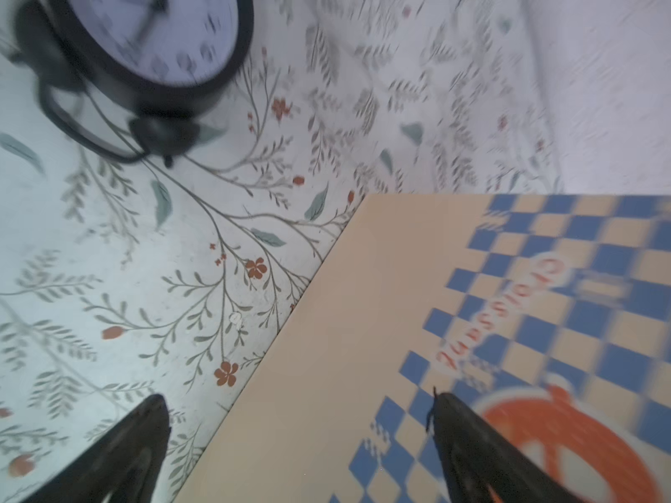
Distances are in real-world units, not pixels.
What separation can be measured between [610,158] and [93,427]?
62.0 centimetres

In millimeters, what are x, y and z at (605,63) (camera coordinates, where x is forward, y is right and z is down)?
(358, 305, -200)

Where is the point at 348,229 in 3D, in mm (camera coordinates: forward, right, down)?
(232, 9, -17)

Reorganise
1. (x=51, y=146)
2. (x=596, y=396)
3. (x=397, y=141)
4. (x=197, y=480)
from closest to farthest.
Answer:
(x=596, y=396), (x=51, y=146), (x=197, y=480), (x=397, y=141)

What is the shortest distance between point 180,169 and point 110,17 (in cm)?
6.9

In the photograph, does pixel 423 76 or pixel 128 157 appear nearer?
pixel 128 157

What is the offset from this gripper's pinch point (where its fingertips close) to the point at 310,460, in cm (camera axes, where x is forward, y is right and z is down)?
(4.9, -0.1, 4.9)

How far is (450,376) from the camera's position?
12.7cm

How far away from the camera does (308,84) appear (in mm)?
198

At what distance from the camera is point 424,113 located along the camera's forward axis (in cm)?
26.8

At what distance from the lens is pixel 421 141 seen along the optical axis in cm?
27.3

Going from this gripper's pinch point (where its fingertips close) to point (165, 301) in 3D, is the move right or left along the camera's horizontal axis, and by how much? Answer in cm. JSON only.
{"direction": "left", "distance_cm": 9.6}

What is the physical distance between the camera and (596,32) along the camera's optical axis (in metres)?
0.344

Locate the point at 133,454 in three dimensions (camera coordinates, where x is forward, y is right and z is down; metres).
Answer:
(0.064, -0.049, 0.046)

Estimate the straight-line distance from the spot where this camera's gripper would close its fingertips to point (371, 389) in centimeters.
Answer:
6.0

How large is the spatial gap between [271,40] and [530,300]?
199 millimetres

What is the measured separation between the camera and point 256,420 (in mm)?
179

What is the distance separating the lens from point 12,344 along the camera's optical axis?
0.418 feet

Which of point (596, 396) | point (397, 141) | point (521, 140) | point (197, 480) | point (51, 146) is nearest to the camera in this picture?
point (596, 396)

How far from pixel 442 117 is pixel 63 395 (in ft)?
1.156

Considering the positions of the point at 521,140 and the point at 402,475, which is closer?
the point at 402,475

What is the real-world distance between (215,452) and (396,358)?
5.59 inches

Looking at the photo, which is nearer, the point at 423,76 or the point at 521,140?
the point at 423,76

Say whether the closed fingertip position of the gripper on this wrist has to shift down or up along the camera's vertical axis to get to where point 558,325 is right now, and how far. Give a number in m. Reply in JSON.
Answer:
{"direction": "up", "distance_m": 0.024}

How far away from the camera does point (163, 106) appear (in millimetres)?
129

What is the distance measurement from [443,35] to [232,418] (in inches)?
13.75

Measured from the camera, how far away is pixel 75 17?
0.326 feet
